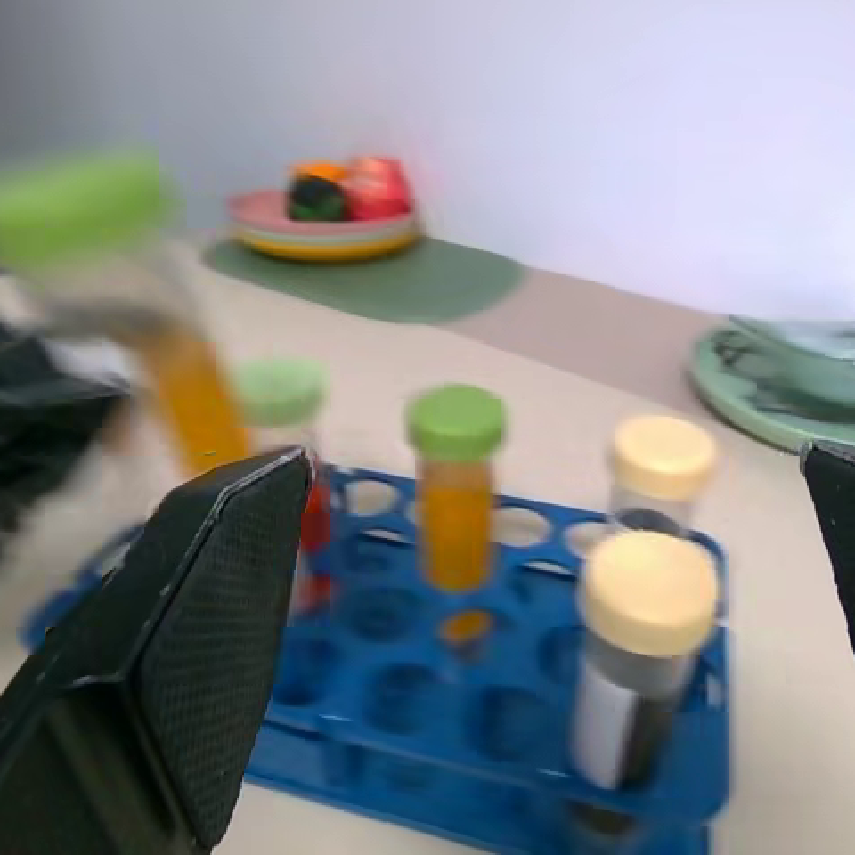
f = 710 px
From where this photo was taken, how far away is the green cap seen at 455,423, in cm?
23.5 cm
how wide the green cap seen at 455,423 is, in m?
0.033 m
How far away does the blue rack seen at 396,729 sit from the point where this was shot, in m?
0.218 m
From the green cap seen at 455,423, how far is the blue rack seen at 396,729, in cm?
9.8 cm
